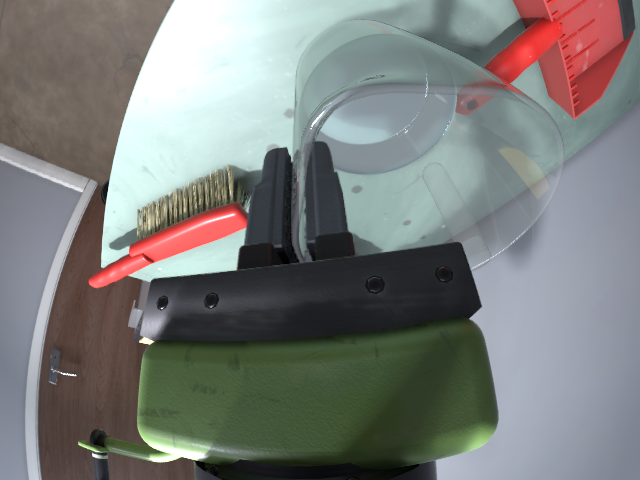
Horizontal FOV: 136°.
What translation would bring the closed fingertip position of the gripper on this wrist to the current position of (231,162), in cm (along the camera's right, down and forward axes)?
(-8.3, -4.9, 13.3)

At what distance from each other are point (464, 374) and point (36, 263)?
1.512 meters

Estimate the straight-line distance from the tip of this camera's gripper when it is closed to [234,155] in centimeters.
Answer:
15.8

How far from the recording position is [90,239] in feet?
3.340

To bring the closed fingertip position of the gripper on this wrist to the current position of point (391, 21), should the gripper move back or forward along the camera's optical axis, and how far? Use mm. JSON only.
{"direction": "forward", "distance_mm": 31}

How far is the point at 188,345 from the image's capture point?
0.205 feet

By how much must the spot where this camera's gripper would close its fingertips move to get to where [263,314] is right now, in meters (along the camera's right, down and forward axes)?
(-0.006, 0.049, -0.064)

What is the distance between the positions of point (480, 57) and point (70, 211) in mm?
1653

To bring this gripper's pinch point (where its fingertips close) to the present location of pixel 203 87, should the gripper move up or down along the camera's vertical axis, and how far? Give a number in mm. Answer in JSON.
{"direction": "up", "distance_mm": 97}

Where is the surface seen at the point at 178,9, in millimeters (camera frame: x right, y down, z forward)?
(-104, -169, 127)

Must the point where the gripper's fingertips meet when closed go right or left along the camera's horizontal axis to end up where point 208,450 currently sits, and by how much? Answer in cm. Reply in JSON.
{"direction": "left", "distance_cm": 1.8}

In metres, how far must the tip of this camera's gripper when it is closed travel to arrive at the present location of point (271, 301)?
0.078

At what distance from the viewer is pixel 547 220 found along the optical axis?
31.4cm

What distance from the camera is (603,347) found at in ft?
0.641

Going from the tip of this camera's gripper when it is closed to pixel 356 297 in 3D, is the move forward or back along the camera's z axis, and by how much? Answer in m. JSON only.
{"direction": "back", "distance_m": 0.065}

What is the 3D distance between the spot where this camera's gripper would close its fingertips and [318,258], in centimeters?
6.3

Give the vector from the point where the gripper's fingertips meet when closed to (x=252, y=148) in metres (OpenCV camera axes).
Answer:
(-0.059, -0.059, 0.123)

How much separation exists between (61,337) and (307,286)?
134.1 centimetres

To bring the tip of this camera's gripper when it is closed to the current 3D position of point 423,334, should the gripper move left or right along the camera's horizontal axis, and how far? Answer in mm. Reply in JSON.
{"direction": "right", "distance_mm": 31}

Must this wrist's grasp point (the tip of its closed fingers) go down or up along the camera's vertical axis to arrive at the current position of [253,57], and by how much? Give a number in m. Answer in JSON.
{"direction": "up", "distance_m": 0.113}
